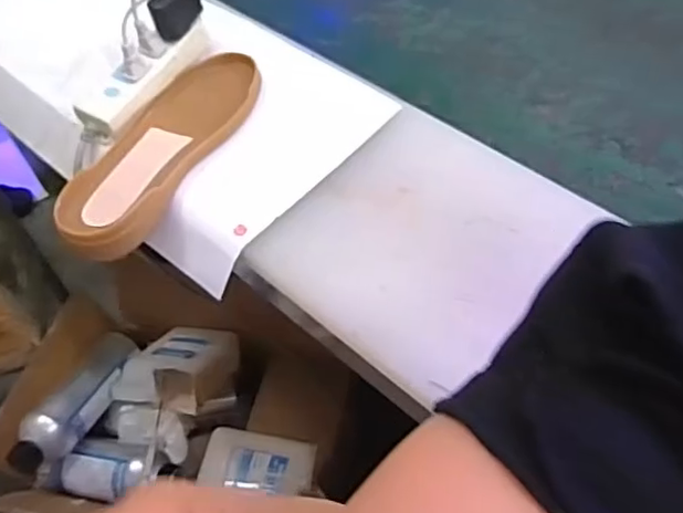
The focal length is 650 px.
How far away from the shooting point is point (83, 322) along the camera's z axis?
1089mm

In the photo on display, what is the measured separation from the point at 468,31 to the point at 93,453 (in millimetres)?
837

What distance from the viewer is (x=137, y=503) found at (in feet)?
0.700

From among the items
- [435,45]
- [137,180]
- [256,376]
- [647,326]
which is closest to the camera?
[647,326]

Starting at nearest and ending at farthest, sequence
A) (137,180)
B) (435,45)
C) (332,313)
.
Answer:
(332,313) < (137,180) < (435,45)

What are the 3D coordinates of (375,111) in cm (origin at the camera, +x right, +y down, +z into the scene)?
(3.6, -15.2, 67.4)

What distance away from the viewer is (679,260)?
6.62 inches

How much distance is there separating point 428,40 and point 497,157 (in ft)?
0.869

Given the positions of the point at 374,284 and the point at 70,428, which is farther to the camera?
the point at 70,428

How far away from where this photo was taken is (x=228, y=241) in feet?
1.935

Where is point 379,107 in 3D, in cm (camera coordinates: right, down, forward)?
(4.1, -15.6, 67.6)

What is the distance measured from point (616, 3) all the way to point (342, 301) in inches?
24.15

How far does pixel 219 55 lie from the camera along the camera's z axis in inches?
28.04

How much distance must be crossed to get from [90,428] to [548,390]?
103.9 cm

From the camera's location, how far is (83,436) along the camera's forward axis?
104.0cm

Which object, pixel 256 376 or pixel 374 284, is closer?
pixel 374 284

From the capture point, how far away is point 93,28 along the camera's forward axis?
32.24 inches

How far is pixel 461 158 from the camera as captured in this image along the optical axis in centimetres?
62.4

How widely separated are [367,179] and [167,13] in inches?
11.34

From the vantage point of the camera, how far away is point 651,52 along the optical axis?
2.558 ft

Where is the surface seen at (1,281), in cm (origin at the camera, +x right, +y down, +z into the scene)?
(-49.4, 3.4, 97.6)

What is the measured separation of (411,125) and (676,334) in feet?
1.736

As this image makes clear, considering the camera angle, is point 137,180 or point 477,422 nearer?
point 477,422
